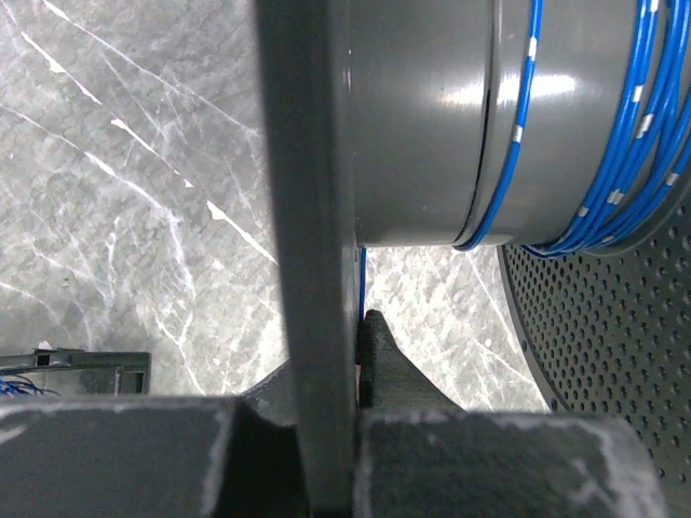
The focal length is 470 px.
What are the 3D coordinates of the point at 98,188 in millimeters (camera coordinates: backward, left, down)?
(-429, 218, -63)

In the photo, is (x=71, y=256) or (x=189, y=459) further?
(x=71, y=256)

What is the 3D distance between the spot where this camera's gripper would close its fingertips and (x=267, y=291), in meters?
0.300

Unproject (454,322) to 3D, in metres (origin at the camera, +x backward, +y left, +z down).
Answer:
(-0.468, -0.111, 0.064)

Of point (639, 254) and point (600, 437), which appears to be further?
point (639, 254)

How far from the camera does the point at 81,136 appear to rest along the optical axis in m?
0.435

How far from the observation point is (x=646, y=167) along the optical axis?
0.098 m

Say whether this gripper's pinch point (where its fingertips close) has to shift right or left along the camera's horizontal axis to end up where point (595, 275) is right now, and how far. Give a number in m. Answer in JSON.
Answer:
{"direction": "right", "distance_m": 0.065}

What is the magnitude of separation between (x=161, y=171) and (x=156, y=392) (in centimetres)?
19.8

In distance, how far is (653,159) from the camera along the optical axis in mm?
97

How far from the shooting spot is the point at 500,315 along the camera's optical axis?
0.479m

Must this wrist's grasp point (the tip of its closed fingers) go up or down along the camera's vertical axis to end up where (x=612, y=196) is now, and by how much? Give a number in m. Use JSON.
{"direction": "up", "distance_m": 0.033}

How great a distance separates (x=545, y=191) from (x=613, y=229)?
0.076ft

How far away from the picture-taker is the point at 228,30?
0.483m

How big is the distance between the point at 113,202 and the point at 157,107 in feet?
0.329

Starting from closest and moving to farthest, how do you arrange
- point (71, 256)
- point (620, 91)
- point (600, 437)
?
point (600, 437), point (620, 91), point (71, 256)

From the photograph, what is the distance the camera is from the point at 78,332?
40.3cm

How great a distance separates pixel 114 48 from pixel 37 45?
2.51 inches

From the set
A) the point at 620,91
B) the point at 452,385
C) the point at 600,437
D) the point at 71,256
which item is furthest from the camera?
the point at 452,385

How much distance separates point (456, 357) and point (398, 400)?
15.87 inches

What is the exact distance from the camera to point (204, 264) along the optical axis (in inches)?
17.05

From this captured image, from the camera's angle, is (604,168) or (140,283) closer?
(604,168)

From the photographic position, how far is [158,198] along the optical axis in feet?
1.434

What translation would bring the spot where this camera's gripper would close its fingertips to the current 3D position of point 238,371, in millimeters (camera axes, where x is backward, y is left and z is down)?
(-271, 100, 82)

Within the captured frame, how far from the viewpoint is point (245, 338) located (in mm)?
427

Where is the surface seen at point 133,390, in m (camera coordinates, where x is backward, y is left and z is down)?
(-0.372, 0.164, 0.102)
